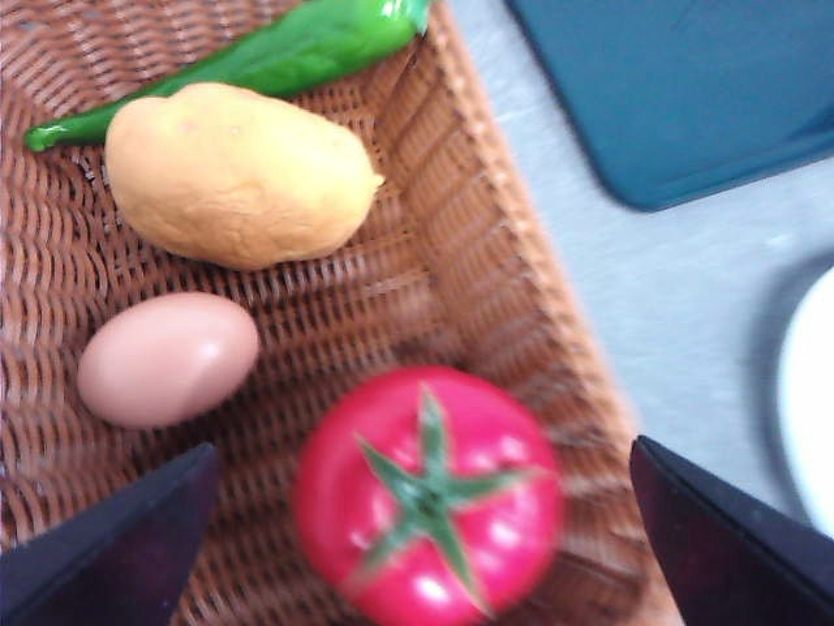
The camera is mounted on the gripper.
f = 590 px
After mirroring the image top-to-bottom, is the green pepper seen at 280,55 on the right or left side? left
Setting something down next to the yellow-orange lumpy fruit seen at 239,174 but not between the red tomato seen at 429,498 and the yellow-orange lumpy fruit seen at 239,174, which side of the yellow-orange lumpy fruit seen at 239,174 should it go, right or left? left
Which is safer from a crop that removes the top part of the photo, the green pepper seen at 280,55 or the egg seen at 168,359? the egg
